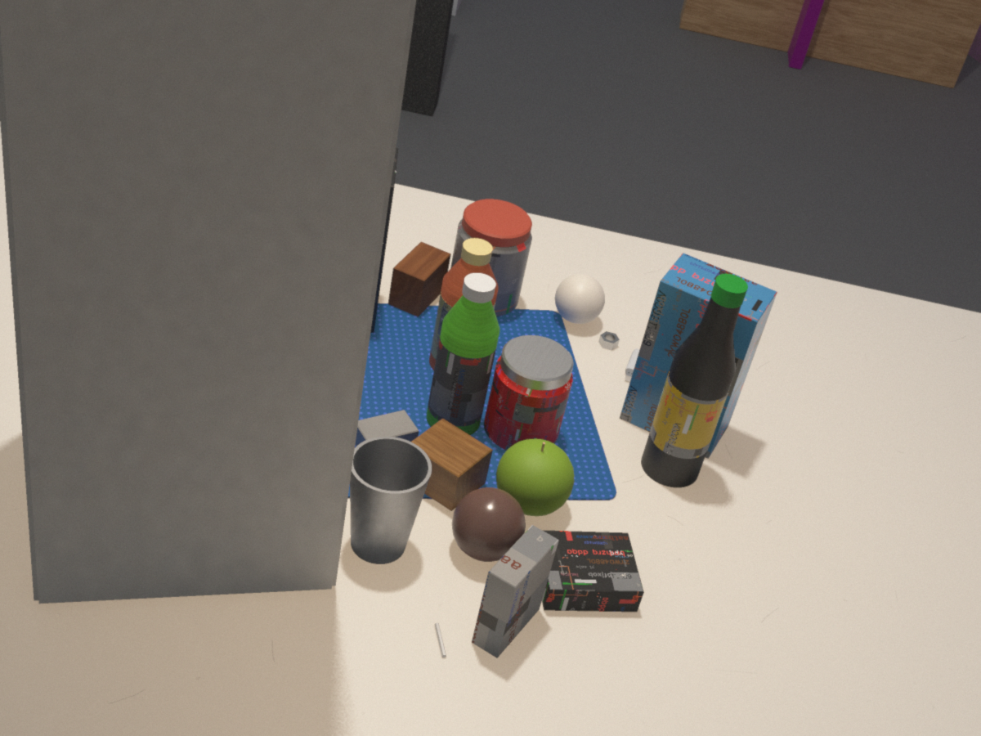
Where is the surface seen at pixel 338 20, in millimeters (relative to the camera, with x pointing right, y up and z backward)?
(-94, 214, -827)

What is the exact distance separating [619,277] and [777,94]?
8.461 feet

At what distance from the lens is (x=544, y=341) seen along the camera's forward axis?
1.323 meters

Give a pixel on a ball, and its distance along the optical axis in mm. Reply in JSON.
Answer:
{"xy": [487, 523], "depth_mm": 1179}

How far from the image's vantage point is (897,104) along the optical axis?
4.086m

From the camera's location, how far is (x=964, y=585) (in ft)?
4.270

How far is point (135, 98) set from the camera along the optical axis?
32.78 inches

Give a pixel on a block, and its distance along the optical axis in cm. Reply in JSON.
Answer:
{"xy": [418, 279], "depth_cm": 145.9}

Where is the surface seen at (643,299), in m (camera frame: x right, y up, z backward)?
(0.182, 0.081, -1.593)

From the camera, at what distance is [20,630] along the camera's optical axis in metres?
1.080

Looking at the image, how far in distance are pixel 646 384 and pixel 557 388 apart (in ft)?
0.416

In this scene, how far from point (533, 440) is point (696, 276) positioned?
0.233 meters

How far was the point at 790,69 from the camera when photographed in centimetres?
415.8

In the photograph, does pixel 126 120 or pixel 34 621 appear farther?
pixel 34 621

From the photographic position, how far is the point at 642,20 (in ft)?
13.971

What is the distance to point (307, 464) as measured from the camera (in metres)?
1.062

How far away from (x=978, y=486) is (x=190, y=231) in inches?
36.02

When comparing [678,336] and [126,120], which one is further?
[678,336]

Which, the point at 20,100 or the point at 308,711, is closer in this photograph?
the point at 20,100
